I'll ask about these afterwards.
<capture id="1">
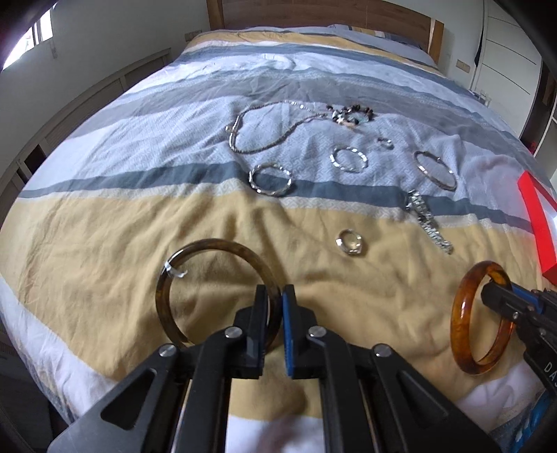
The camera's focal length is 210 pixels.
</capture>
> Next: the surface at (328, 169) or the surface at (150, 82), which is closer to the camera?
surface at (328, 169)
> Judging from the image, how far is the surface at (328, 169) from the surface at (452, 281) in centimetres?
15.1
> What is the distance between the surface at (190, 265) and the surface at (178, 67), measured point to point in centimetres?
95.3
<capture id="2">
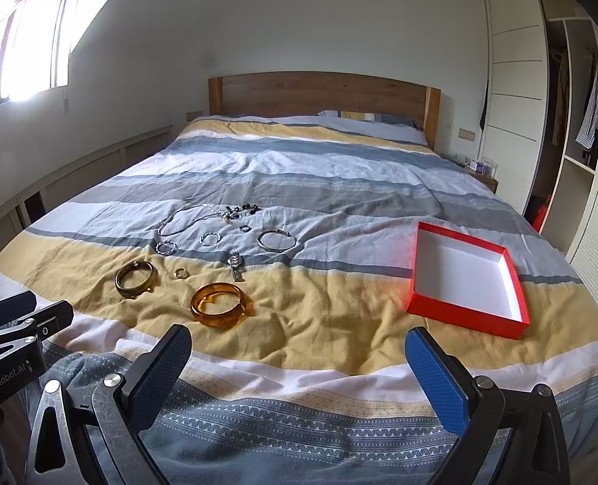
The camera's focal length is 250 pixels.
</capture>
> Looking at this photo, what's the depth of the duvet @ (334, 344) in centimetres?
26.0
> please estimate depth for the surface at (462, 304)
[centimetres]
32.1
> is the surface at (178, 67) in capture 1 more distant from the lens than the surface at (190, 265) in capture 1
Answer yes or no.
yes
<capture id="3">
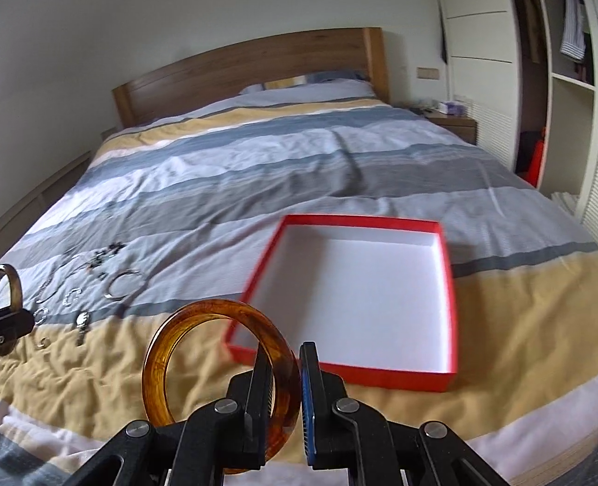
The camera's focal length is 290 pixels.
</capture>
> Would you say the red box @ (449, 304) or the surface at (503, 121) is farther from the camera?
surface at (503, 121)
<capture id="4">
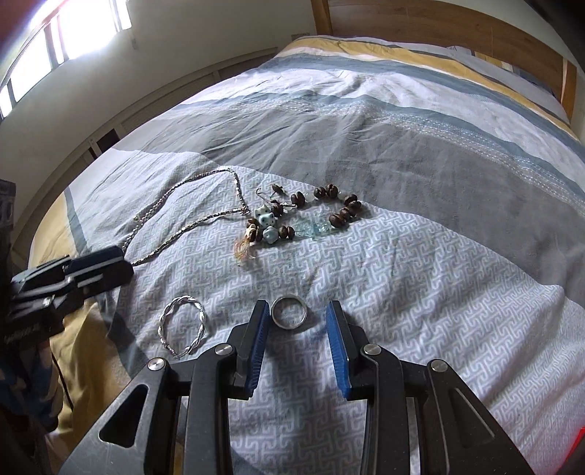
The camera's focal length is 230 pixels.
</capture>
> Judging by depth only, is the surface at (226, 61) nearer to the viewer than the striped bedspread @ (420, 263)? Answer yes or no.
no
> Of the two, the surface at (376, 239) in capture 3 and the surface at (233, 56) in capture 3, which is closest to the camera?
surface at (376, 239) in capture 3
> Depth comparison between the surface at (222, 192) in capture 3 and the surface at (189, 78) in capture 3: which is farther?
surface at (189, 78) in capture 3
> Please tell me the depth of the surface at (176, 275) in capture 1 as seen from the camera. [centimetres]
11.4
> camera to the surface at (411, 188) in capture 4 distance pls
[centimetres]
16.1
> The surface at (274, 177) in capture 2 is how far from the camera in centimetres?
75.6
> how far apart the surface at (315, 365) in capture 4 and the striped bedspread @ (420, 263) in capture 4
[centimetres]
8.6
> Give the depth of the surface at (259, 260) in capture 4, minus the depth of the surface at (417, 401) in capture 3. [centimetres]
-5.5
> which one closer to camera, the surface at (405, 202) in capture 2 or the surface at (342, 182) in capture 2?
surface at (405, 202) in capture 2
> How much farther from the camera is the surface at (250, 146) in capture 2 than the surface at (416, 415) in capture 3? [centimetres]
98.1
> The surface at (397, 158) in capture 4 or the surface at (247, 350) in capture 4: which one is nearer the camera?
surface at (247, 350) in capture 4
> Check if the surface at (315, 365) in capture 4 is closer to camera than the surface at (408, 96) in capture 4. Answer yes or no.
yes
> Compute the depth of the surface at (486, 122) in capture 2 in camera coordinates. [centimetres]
151.9
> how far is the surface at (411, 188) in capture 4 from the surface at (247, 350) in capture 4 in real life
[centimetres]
16.4
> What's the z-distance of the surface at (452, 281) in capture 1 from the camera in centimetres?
12.3
